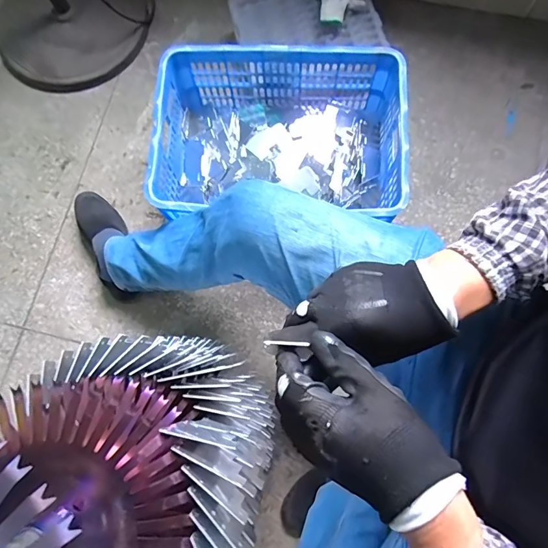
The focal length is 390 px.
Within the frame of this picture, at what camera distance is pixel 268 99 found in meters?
0.856

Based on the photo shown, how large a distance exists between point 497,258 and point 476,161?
2.362 ft

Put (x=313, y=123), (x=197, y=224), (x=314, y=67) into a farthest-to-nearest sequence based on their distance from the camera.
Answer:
(x=313, y=123) > (x=314, y=67) > (x=197, y=224)

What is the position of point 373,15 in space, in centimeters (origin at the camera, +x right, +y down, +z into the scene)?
(22.4, -58.5, 88.7)

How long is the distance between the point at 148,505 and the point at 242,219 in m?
0.342

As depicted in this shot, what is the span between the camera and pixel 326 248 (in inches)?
20.07

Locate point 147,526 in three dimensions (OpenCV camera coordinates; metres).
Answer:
(-0.104, 0.208, 0.322)

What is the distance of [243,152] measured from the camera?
0.837 m

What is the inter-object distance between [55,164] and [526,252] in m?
0.987

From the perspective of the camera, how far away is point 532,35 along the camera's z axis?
38.11 inches

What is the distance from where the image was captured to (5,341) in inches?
33.90

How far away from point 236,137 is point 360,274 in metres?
0.590

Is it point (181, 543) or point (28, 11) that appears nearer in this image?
point (181, 543)

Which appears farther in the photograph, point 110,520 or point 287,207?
point 287,207

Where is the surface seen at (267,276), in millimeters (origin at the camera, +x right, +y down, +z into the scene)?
(-9, 3, 563)

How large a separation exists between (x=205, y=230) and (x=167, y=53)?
1.240 ft

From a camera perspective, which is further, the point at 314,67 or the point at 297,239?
the point at 314,67

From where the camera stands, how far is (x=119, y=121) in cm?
96.2

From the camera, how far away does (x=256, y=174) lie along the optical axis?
834 millimetres

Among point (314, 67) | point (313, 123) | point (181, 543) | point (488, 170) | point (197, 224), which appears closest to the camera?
point (181, 543)

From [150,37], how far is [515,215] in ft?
3.266

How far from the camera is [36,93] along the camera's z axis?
95.3 centimetres

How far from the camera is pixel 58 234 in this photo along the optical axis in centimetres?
90.8
